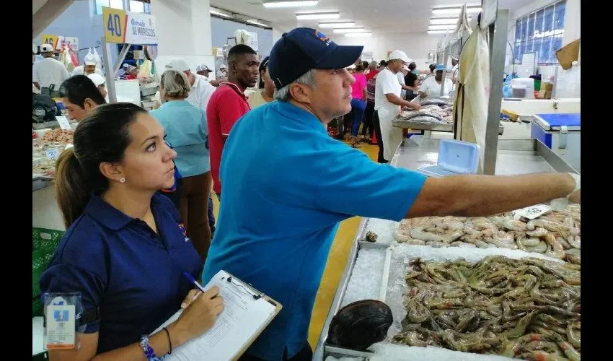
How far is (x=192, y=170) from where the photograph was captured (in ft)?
12.6

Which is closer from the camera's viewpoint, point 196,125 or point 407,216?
point 407,216

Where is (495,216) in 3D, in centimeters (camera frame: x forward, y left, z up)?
(284, -124, -23)

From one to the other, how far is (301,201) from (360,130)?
12.5m

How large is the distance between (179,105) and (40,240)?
169 cm

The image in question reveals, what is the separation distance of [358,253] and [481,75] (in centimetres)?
183

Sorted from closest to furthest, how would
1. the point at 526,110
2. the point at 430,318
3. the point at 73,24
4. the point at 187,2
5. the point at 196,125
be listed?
1. the point at 430,318
2. the point at 196,125
3. the point at 526,110
4. the point at 187,2
5. the point at 73,24

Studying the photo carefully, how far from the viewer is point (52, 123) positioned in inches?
215

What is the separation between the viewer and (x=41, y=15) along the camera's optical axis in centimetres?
211

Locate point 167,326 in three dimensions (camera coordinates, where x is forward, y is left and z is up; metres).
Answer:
(1.25, 0.40, -0.42)

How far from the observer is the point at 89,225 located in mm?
1267

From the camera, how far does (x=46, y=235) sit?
2.38 metres

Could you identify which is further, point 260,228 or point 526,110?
point 526,110

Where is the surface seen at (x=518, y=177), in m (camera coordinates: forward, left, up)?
(1.31, -0.64, 0.01)

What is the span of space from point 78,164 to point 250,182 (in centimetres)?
56

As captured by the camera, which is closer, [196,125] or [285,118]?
[285,118]

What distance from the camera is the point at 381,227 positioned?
269 cm

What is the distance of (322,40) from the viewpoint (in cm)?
149

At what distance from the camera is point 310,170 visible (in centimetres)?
128

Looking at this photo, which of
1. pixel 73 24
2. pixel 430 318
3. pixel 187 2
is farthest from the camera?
pixel 73 24

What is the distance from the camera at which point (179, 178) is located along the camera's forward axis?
10.3ft

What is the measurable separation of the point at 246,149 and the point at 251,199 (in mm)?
165

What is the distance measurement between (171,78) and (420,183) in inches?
118
